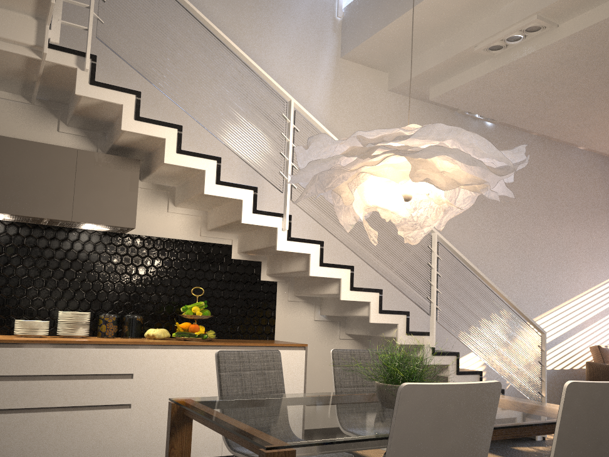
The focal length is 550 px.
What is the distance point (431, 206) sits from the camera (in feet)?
8.97

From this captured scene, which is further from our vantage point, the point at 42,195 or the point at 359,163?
the point at 42,195

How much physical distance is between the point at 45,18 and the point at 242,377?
2.46 m

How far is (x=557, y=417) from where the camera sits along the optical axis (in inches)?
75.5

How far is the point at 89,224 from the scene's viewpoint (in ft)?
13.3

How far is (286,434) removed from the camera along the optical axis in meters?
1.78

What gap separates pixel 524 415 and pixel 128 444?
261 centimetres

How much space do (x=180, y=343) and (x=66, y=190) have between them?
4.43ft

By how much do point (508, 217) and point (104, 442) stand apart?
5.19 m

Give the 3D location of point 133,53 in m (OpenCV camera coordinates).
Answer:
(-1.12, -1.14, 3.71)

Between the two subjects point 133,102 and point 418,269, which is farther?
point 418,269

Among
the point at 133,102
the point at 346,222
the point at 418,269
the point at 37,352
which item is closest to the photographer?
the point at 346,222

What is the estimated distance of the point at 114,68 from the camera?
15.1 feet

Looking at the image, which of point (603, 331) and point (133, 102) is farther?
point (603, 331)

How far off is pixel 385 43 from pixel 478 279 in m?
2.41

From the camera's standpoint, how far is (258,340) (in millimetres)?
4876

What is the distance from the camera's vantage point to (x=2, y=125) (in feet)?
13.5

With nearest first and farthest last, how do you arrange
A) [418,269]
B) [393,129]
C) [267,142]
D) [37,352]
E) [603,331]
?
[393,129] → [37,352] → [267,142] → [418,269] → [603,331]

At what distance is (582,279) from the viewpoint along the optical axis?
290 inches

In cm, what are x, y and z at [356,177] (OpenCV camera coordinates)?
(25, -24, 263)

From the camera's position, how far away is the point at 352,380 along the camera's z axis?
131 inches

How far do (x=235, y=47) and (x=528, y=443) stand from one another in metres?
4.37

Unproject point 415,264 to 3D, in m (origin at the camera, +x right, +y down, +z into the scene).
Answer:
(0.94, 0.30, 4.71)
